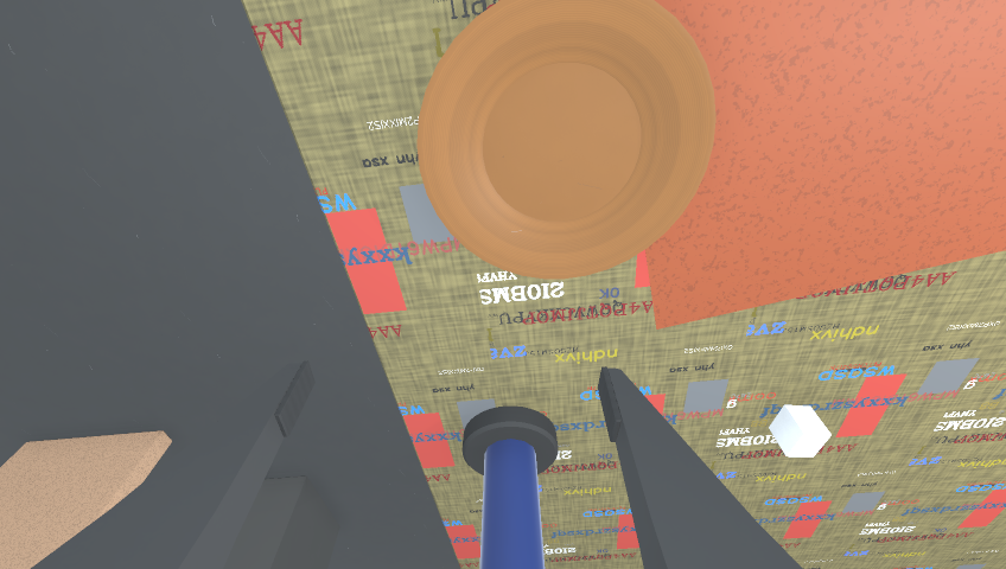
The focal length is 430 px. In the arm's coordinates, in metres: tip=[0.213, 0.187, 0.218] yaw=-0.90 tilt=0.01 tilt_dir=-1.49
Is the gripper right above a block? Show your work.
Block: pixel (798, 430)
Spot straight below the gripper: (481, 144)
Gap right in the image ≈ 0.275 m
Gap up in the image ≈ -0.235 m
Image right, in the arm's axes = (cos(yaw), sin(yaw)) = (cos(-0.90), sin(-0.90)) = (0.622, -0.783)
Image up, in the arm's axes = (-sin(yaw), cos(yaw)) = (0.783, 0.622)
Move = gap right × image right + gap up × image up = 0.275 × (0.622, -0.783) + (-0.235) × (0.783, 0.622) = (-0.013, -0.361) m
Goal = tip + move = (0.213, 0.187) + (-0.013, -0.361) = (0.200, -0.174) m
Distance to move = √((-0.013)² + (-0.361)²) = 0.361 m
Lined up (within 0.02 m)? 0.361 ≥ 0.02, so no
